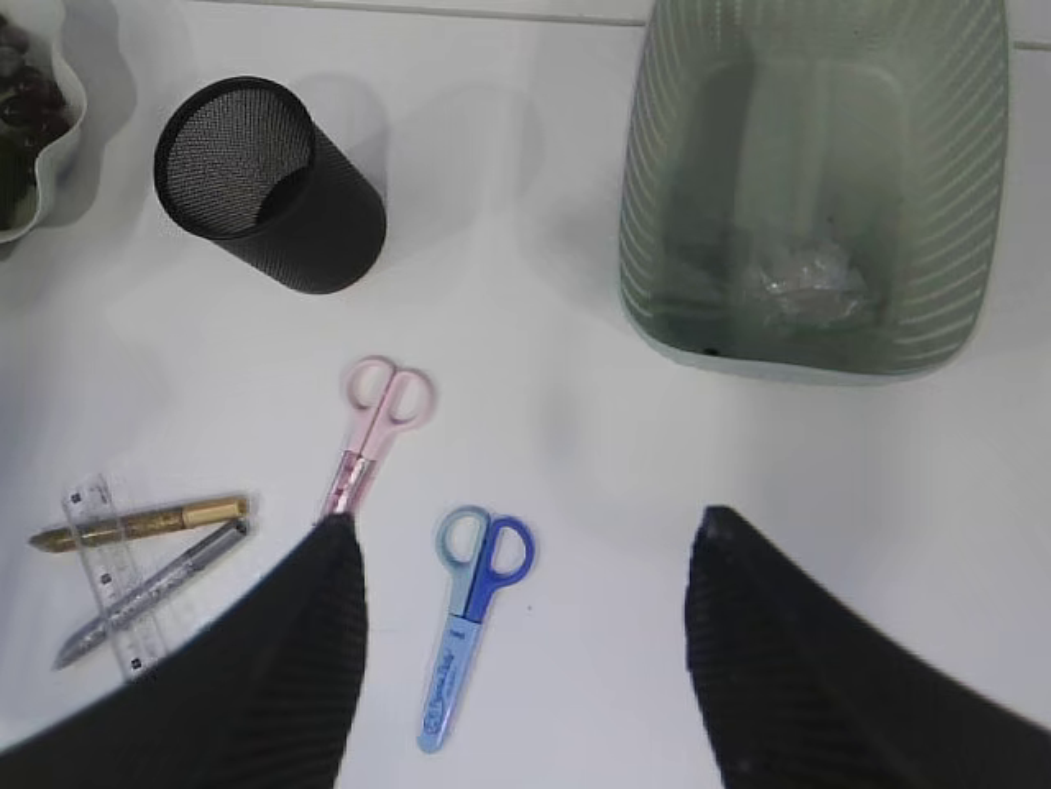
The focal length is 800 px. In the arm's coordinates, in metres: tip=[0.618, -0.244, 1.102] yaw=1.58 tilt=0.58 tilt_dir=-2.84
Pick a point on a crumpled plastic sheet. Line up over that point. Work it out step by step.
Crumpled plastic sheet: at (805, 280)
Going straight down, the gripper lands at: (620, 485)
Error right in the image ~ 0.091 m
Error up in the image ~ 0.096 m
Image right, in the arm's axes = (cos(yaw), sin(yaw)) = (cos(1.58), sin(1.58)) = (-0.009, 1.000)
Image up, in the arm's axes = (-sin(yaw), cos(yaw)) = (-1.000, -0.009)
Move = error right * image right + error up * image up = 0.091 * (-0.009, 1.000) + 0.096 * (-1.000, -0.009) = (-0.097, 0.090) m
Goal = tip + move = (0.618, -0.244) + (-0.097, 0.090) = (0.521, -0.154) m
Length of the move = sqrt((-0.097)**2 + 0.090**2) = 0.132 m
Lined up to begin with (within 0.02 m)? 0.132 >= 0.02, so no
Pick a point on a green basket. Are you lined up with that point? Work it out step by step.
Green basket: at (657, 249)
Going straight down, the gripper lands at: (620, 485)
Error right in the image ~ 0.023 m
Error up in the image ~ 0.128 m
Image right, in the arm's axes = (cos(yaw), sin(yaw)) = (cos(1.58), sin(1.58)) = (-0.009, 1.000)
Image up, in the arm's axes = (-sin(yaw), cos(yaw)) = (-1.000, -0.009)
Move = error right * image right + error up * image up = 0.023 * (-0.009, 1.000) + 0.128 * (-1.000, -0.009) = (-0.128, 0.022) m
Goal = tip + move = (0.618, -0.244) + (-0.128, 0.022) = (0.490, -0.222) m
Length of the move = sqrt((-0.128)**2 + 0.022**2) = 0.130 m
Lined up (within 0.02 m)? 0.130 >= 0.02, so no
